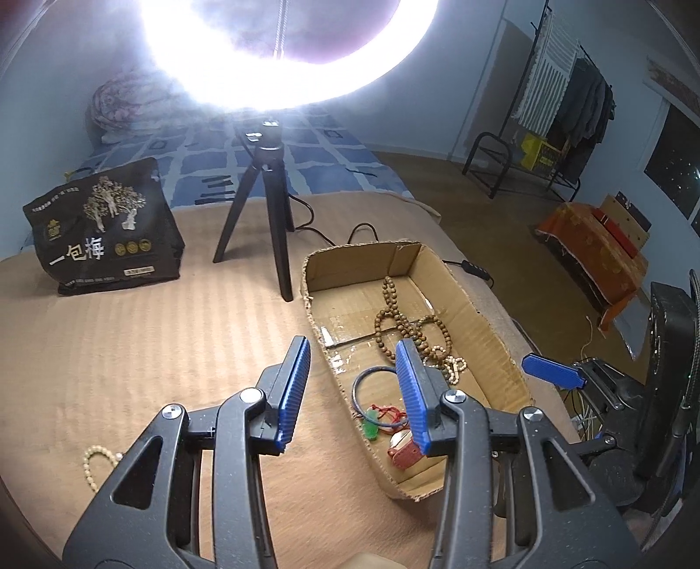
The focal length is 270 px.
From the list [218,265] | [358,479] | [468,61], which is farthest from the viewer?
[468,61]

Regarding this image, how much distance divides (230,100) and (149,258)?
0.213m

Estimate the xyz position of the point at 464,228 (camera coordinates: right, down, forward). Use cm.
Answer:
(55.7, -23.5, 122.2)

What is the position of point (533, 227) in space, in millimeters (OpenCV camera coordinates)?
(1189, -319, 1444)

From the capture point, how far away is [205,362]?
0.794ft

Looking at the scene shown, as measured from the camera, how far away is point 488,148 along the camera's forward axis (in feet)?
5.664

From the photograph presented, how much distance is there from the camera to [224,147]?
0.631 metres

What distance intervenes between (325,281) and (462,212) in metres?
1.229

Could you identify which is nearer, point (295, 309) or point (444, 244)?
point (295, 309)

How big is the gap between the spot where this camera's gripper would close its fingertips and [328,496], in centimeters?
16.7

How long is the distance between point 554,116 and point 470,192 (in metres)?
1.020

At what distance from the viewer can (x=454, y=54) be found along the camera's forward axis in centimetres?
123.2

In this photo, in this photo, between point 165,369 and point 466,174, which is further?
point 466,174

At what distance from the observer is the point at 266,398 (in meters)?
0.077

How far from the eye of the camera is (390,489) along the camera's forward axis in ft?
0.549

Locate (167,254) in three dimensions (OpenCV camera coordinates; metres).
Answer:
(-0.228, -0.027, 0.279)

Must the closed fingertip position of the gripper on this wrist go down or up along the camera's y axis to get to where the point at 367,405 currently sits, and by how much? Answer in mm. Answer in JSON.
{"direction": "down", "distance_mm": 93}

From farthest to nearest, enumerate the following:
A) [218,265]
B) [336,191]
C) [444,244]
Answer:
[336,191] → [444,244] → [218,265]

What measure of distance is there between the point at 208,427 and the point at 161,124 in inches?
40.92

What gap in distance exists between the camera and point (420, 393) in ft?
0.268

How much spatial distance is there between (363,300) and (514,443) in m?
0.278

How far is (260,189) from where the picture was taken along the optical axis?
0.499 metres

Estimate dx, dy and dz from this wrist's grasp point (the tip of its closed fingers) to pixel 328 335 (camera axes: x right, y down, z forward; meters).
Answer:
(-0.024, 0.029, 0.159)

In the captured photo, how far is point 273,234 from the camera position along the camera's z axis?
292 mm

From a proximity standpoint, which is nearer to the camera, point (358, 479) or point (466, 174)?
point (358, 479)

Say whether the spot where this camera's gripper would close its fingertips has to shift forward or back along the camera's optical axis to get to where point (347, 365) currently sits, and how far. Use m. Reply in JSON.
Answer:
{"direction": "forward", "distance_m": 0.142}

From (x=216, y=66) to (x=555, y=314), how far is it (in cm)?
129.6
